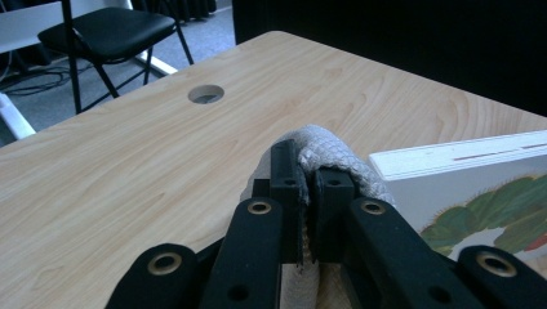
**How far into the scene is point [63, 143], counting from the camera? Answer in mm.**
I'd estimate 312 mm.

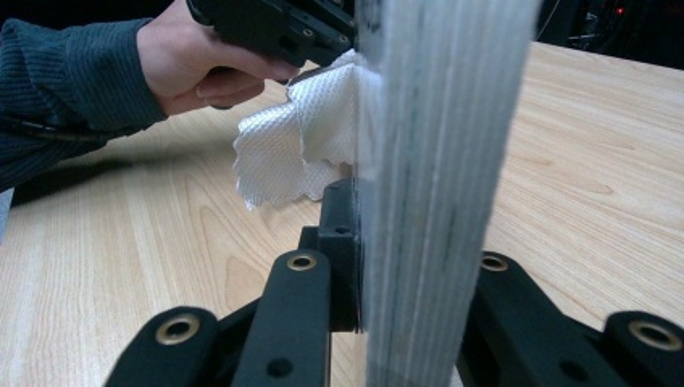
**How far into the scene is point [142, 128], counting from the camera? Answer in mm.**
I'd estimate 263 mm.

